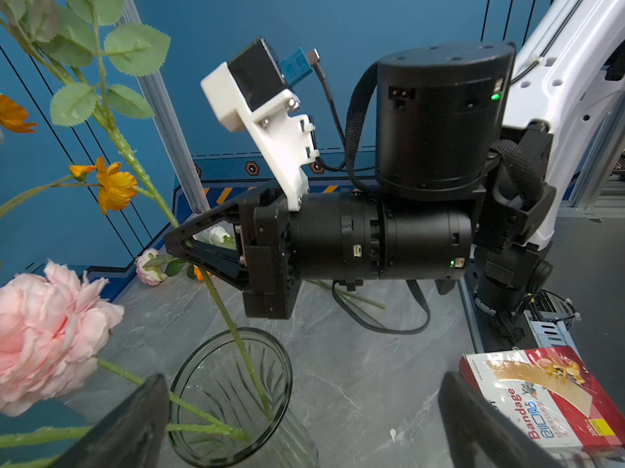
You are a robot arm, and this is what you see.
Operator: Is the red bandage box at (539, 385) leftward or rightward of the gripper?
Robot: right
Operator: Would the hand remain short of the red bandage box following a 60mm forward move along its axis?
Robot: yes
